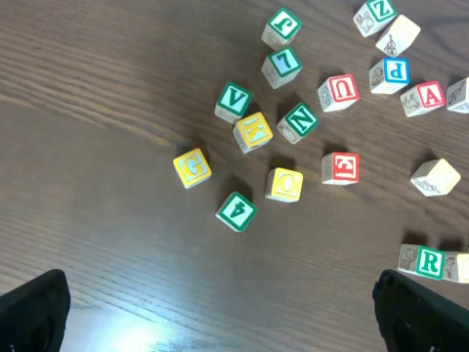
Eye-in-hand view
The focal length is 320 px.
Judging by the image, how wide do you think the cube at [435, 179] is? about 42mm
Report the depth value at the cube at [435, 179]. about 343mm
